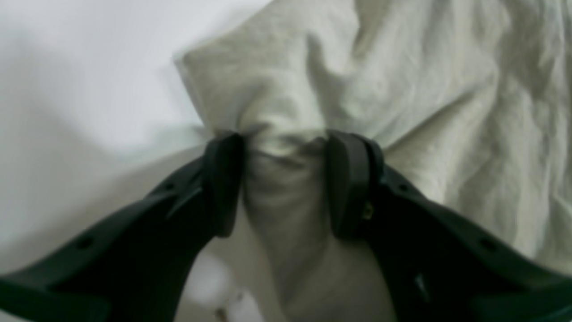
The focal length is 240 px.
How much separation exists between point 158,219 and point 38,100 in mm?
79

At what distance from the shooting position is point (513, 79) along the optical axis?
0.14 meters

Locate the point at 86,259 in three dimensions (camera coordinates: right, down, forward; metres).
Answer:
(-0.041, 0.021, 0.051)

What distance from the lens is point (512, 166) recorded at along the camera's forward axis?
0.13 metres

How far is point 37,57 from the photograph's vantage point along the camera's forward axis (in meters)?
0.10

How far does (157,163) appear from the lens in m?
0.11

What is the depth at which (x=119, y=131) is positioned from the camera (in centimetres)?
10.1

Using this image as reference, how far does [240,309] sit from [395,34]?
0.498ft

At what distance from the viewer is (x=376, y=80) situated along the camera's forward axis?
0.387 feet

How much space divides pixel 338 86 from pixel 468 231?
7.9cm

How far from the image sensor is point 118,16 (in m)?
0.10

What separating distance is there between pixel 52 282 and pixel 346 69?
12.0 centimetres

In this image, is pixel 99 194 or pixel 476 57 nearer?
pixel 99 194

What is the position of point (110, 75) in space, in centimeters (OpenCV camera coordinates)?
(-7.2, -3.5, 10.2)

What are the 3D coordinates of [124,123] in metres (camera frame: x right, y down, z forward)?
(-0.067, -0.015, 0.102)

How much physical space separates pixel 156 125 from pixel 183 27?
0.150ft

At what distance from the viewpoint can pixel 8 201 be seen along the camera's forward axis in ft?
0.30

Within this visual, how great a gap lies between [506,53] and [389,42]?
0.08 meters

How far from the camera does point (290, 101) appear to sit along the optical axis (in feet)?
0.35

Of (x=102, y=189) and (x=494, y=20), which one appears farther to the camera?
(x=494, y=20)
